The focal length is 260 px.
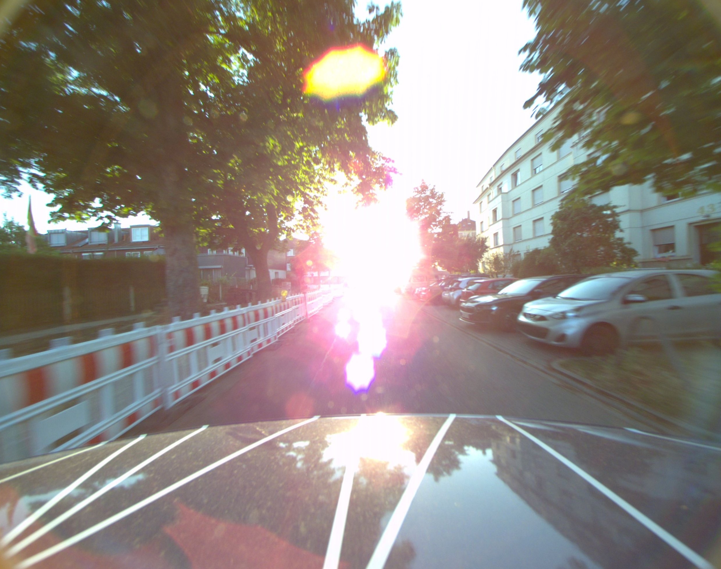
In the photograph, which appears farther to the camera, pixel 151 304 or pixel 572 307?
pixel 151 304

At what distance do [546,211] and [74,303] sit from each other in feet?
103

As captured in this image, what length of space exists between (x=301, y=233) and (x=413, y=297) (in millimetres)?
10371

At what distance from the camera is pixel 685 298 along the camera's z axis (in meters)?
5.32

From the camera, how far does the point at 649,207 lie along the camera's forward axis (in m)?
15.2

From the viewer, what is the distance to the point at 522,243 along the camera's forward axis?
90.4 ft

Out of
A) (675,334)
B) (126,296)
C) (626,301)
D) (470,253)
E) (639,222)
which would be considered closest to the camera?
(675,334)

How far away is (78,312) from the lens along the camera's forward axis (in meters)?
9.08

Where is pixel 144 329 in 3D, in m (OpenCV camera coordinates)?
(-5.39, 1.11, 6.66)

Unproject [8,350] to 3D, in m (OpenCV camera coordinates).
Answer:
(-7.31, 1.37, 5.59)

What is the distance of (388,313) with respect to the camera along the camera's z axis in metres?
13.3

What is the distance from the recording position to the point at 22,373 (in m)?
4.31

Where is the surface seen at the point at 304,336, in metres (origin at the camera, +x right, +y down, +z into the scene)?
(-1.76, 1.62, 8.30)

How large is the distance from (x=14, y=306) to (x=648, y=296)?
15.2 m

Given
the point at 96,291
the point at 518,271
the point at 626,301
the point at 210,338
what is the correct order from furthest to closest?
the point at 518,271
the point at 96,291
the point at 626,301
the point at 210,338

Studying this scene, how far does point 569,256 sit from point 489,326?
40.9 ft

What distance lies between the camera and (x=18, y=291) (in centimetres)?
750

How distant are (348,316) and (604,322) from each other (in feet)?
30.5

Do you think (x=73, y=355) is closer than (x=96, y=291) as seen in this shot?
Yes

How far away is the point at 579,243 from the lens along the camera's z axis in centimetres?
1488

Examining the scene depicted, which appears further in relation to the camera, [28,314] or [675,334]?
[28,314]

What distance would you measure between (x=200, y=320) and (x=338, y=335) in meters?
3.82

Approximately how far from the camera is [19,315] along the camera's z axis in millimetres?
7520
